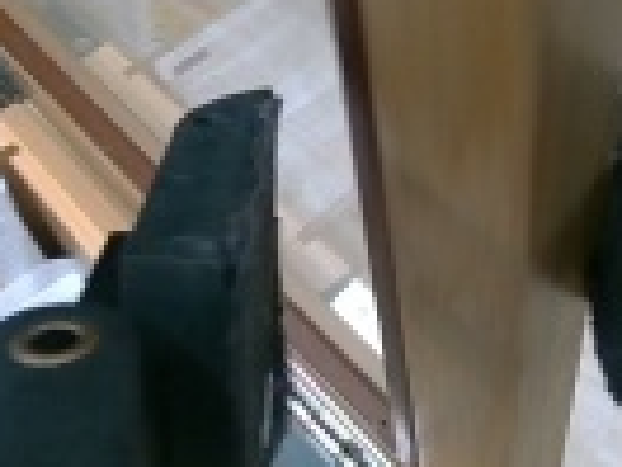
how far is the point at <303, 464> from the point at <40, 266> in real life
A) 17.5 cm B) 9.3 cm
B)
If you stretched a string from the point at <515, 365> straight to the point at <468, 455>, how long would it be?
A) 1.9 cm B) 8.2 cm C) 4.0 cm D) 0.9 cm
C)
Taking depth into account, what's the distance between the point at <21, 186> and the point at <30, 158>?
0.8 cm
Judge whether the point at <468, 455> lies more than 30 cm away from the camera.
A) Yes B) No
B)
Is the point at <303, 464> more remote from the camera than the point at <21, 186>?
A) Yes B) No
B)
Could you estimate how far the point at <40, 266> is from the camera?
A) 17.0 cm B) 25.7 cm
B)
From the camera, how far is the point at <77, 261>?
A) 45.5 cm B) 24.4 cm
B)
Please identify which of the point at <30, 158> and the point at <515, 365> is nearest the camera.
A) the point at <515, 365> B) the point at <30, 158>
A)
